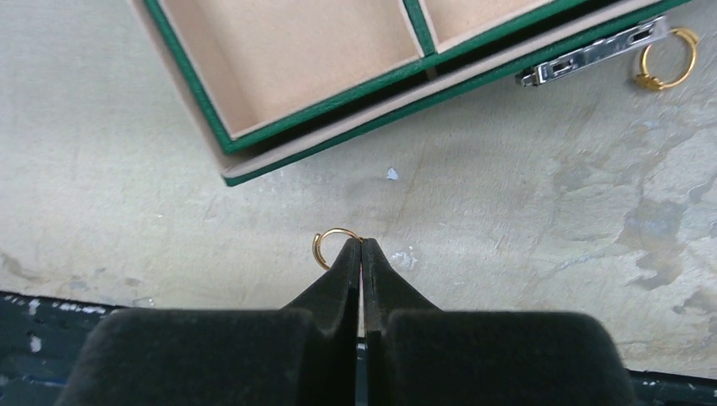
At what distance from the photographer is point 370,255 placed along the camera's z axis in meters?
0.120

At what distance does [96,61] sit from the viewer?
165mm

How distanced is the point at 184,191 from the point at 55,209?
7.8 centimetres

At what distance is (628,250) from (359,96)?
6.11 inches

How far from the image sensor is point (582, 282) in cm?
18.2

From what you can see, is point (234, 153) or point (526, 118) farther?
point (526, 118)

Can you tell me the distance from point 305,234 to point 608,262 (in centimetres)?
15.0

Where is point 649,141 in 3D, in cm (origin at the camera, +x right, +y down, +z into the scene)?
(12.2, -2.9, 15.5)

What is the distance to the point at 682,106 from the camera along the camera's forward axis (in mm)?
149

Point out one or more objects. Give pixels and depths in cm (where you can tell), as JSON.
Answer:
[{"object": "clasp", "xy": [592, 52], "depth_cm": 9.5}, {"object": "ring", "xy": [318, 247]}]

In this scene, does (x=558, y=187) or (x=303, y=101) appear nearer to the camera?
(x=303, y=101)

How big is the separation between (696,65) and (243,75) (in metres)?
0.173

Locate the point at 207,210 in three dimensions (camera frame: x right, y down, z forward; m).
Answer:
(-0.081, 0.001, 0.188)

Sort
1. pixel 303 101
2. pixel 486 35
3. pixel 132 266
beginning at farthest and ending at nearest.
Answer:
pixel 132 266, pixel 303 101, pixel 486 35

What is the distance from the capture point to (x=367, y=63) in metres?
0.116

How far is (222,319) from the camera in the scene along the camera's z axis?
0.111 feet

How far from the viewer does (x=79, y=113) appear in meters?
0.175

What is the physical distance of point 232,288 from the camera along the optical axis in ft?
0.672
